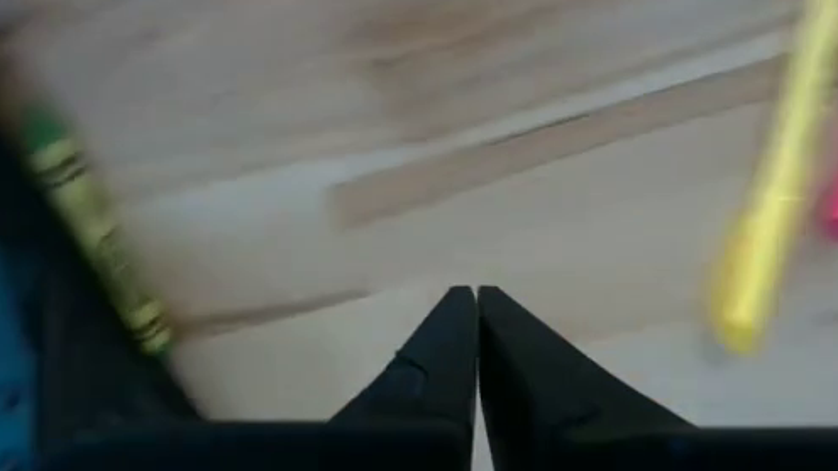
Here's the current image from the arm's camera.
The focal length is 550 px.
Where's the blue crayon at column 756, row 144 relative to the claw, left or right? blue crayon not visible
